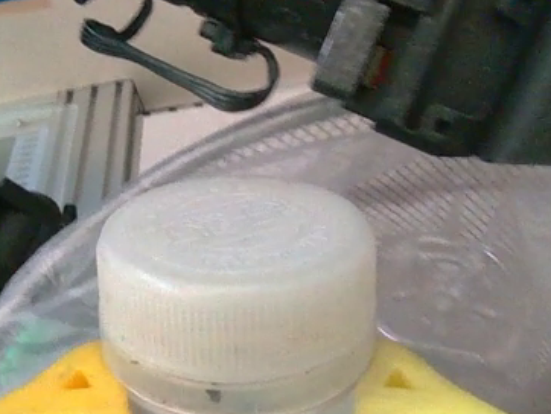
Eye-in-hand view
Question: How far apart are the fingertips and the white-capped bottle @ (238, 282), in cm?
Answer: 3.0 centimeters.

